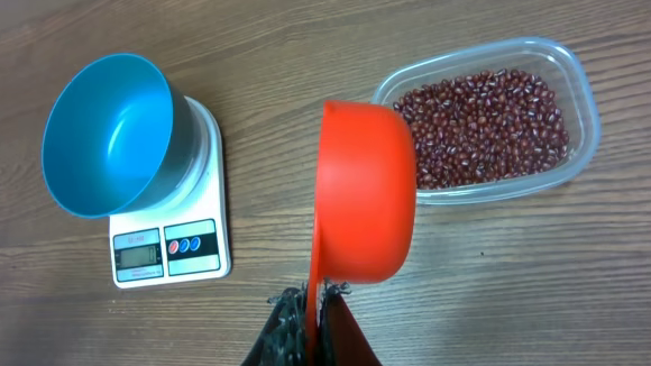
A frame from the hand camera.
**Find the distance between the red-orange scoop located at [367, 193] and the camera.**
9.4 cm from the camera.

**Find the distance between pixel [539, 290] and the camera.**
30.8 cm from the camera.

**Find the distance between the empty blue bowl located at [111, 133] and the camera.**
41.7 cm from the camera.

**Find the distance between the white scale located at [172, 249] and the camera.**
40.1 cm from the camera.

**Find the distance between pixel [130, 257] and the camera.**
41.6 cm from the camera.

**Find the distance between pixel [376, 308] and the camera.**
34.4 cm from the camera.

